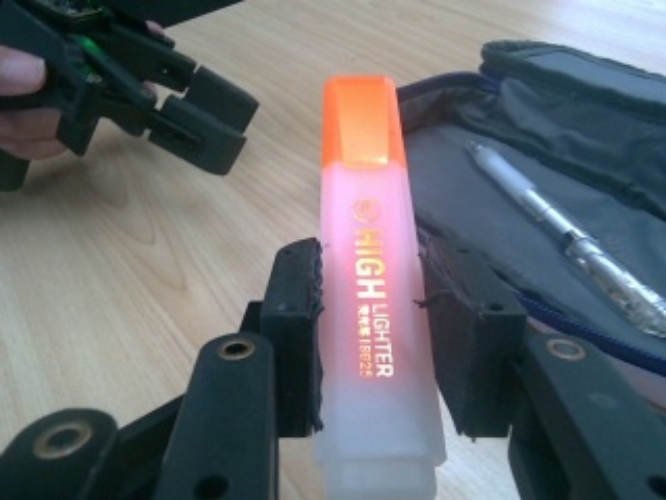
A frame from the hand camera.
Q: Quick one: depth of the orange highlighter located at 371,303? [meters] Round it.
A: Its depth is about 0.09 m.
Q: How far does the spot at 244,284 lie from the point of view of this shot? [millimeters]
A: Somewhere near 217 mm.
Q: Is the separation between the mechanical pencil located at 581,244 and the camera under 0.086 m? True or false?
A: false
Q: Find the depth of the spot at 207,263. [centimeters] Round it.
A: Maybe 23 cm.
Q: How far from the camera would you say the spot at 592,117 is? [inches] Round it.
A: Approximately 10 in.
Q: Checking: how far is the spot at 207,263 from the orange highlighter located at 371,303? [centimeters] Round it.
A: Looks like 15 cm.
